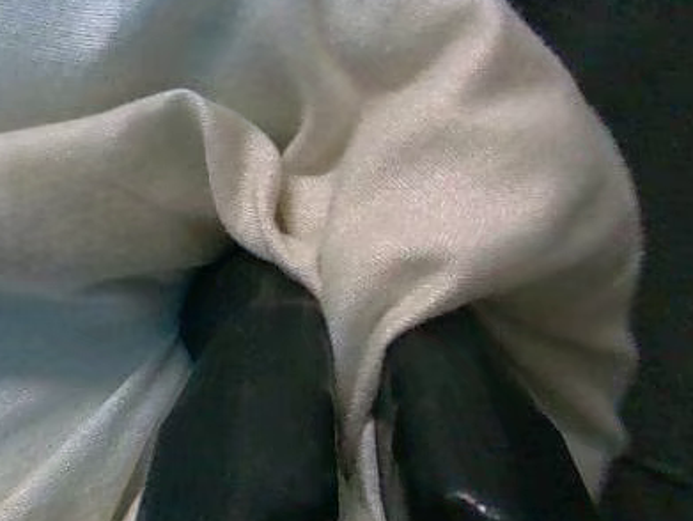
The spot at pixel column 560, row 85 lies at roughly 8.7 centimetres from the camera.
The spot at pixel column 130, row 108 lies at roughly 7.7 centimetres from the camera.
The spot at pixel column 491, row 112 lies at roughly 8.1 centimetres from the camera.
